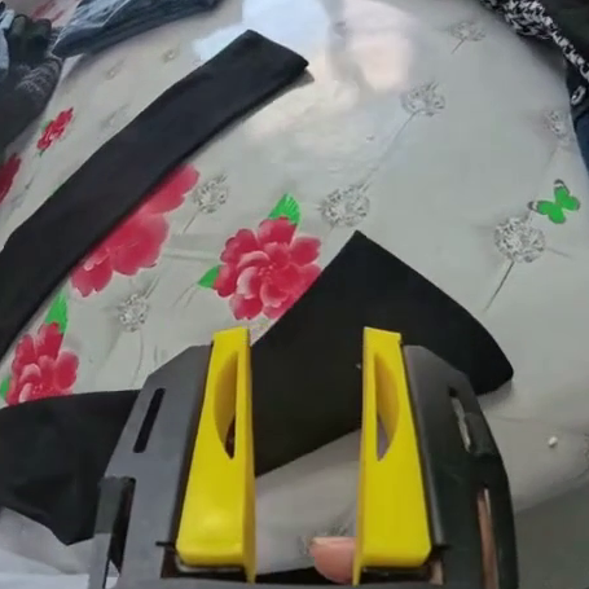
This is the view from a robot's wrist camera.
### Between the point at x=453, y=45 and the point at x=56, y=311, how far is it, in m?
Approximately 0.454 metres.

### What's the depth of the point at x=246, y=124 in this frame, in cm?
Approximately 30.8 centimetres.

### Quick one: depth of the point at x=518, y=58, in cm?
Approximately 25.4 centimetres.

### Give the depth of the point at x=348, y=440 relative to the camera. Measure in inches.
Approximately 8.0 inches.

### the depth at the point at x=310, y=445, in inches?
Approximately 8.2 inches.

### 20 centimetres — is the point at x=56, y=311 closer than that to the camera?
No.

